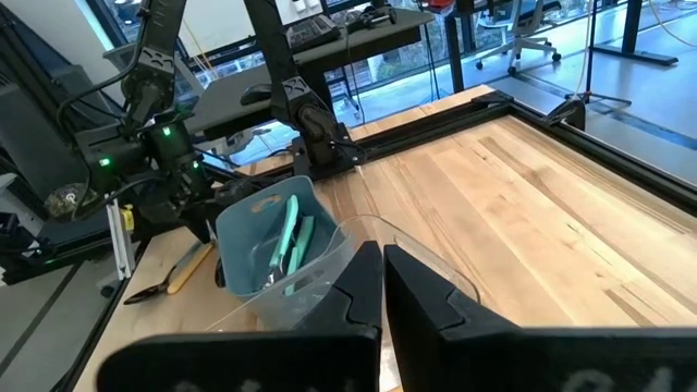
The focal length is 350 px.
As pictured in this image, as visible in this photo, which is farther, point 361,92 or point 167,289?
point 361,92

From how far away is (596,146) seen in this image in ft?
1.630

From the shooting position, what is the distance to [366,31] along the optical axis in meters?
1.011

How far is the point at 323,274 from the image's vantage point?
1.219ft

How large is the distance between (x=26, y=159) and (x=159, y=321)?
175.9 centimetres

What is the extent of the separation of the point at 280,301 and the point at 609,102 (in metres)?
2.691

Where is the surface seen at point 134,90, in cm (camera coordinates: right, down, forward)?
(-28.4, -13.5, 44.9)

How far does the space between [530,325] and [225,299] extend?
365 millimetres

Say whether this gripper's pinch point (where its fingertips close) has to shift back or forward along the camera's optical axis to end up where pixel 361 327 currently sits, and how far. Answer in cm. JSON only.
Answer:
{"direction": "back", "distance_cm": 5.2}

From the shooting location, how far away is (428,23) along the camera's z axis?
99.3cm

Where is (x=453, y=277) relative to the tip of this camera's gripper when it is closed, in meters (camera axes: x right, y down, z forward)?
(0.100, 0.073, 0.286)

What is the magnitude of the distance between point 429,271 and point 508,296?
0.318 meters

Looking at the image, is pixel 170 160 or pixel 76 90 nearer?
pixel 170 160

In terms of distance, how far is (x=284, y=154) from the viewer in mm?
812

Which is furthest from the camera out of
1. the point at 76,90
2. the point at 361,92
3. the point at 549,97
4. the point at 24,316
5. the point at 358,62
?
the point at 361,92

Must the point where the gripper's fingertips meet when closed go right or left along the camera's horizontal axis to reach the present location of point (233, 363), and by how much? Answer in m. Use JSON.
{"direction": "left", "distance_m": 0.022}

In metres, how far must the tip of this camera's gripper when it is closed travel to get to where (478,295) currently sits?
0.297

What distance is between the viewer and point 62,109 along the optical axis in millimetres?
524

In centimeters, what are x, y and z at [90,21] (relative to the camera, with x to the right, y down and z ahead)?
(-212.9, -140.2, 280.2)

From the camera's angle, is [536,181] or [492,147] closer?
[536,181]

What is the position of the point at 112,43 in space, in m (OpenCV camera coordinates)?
(-2.099, -1.319, 3.012)

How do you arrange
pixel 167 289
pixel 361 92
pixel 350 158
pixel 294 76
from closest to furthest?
pixel 167 289, pixel 294 76, pixel 350 158, pixel 361 92

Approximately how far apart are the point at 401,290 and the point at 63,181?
2185 mm

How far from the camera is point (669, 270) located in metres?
0.332

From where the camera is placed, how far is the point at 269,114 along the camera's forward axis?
3.363ft

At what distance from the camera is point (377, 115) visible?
301.8 cm

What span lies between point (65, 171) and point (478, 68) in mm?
3348
